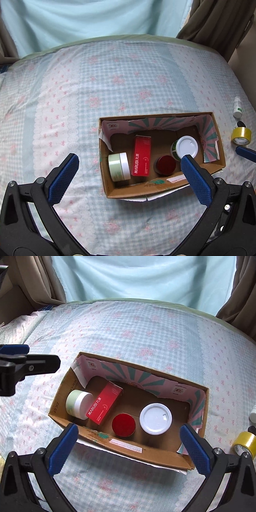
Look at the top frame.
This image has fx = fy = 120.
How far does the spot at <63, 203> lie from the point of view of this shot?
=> 27.4 cm
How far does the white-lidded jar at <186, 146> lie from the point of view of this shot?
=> 30.2 cm
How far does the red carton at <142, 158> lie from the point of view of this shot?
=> 29.7 cm
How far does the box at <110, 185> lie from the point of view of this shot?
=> 25.2 cm
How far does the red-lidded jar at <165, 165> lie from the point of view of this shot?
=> 29.7 cm
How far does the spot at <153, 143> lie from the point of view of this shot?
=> 35.0 cm
